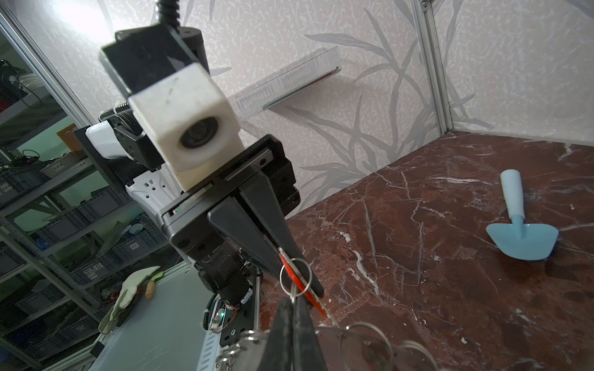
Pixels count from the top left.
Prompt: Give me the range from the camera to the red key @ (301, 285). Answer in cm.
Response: Measured from the camera, the red key @ (301, 285) is 11.7 centimetres away.

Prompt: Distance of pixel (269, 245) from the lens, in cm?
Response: The camera sees pixel (269, 245) at a depth of 12.8 centimetres.

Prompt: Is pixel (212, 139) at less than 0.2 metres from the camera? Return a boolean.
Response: true

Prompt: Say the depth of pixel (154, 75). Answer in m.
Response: From where the picture was taken, pixel (154, 75) is about 0.075 metres away.

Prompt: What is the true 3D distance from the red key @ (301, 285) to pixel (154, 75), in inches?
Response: A straight line from the red key @ (301, 285) to pixel (154, 75) would be 4.5 inches long.

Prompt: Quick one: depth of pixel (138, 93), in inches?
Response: Along the camera's viewing axis, pixel (138, 93) is 2.9 inches out.

